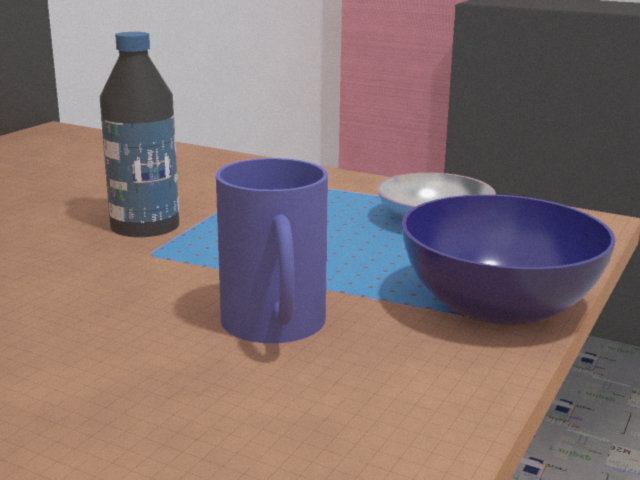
Question: Farther one, the bottle at x=139, y=143 or the mug at x=257, y=244?
Answer: bottle

Question: Farther one, the spot at pixel x=523, y=235 or the spot at pixel x=233, y=186?
Answer: spot at pixel x=523, y=235

Question: Farther one, the bowl at x=506, y=243 or the spot at pixel x=425, y=433?
Answer: bowl at x=506, y=243

Question: Farther one, the spot at pixel x=143, y=38 or the spot at pixel x=310, y=190?
Answer: spot at pixel x=143, y=38

